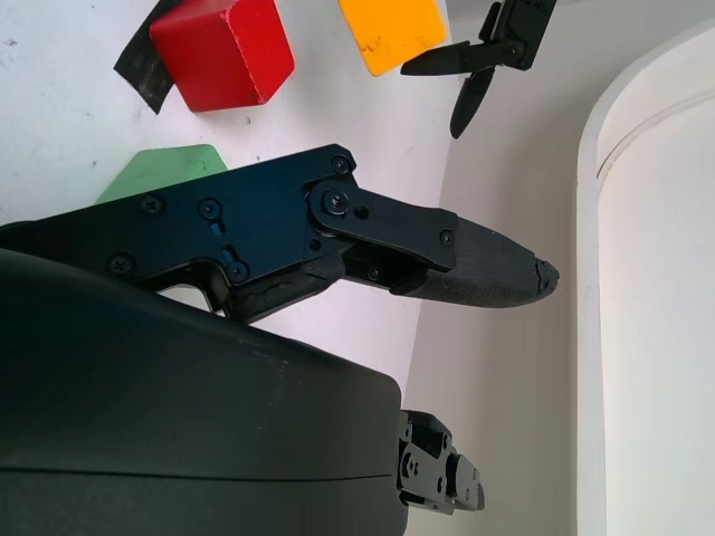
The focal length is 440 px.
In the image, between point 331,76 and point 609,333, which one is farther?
point 609,333

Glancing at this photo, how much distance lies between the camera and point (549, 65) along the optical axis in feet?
4.940

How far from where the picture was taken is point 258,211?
0.085 metres

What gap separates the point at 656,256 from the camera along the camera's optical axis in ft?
3.410

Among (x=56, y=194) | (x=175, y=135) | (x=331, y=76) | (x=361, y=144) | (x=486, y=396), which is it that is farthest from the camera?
(x=486, y=396)

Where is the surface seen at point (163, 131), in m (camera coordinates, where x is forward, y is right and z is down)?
(0.234, -0.109, -0.074)

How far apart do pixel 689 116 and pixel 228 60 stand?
1.475 metres

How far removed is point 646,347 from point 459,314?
396 mm

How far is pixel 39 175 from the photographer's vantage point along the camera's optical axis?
0.176 meters

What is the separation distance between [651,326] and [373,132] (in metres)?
0.787

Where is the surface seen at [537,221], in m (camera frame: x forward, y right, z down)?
(1.141, 0.445, -0.124)

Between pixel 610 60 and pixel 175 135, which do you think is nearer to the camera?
pixel 175 135

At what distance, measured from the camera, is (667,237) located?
106.0 centimetres

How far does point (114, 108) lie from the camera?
20.5cm

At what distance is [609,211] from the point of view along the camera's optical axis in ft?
3.788

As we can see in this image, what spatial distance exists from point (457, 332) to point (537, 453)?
0.294 meters

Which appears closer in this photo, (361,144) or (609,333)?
(361,144)

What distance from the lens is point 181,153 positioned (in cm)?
20.3

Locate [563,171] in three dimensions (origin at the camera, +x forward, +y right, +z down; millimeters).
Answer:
(1215, 547, -272)

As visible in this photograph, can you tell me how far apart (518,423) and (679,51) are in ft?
3.461

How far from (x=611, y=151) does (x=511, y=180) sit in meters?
0.303

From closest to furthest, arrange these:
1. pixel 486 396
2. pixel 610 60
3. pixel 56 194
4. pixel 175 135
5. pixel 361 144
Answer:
pixel 56 194
pixel 175 135
pixel 361 144
pixel 486 396
pixel 610 60

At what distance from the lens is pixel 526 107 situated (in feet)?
4.646
